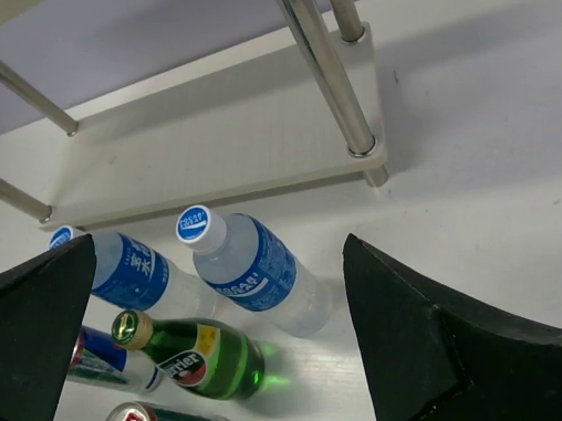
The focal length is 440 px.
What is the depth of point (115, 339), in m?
0.32
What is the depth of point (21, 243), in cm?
74.9
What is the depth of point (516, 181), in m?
0.41
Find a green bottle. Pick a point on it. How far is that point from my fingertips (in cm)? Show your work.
Where the fingertips would meet: pixel (216, 247), depth ≈ 14.9 cm
Green bottle: pixel (209, 358), depth ≈ 36.3 cm
Forward = object depth - fingertip depth = 36.3 - 14.9 = 21.4 cm
Right of the fingertips ≈ -1.4 cm
Down from the fingertips ≈ 12.0 cm
Total distance = √(forward² + right² + down²) = √(21.4² + (-1.4)² + 12.0²) = 24.6 cm
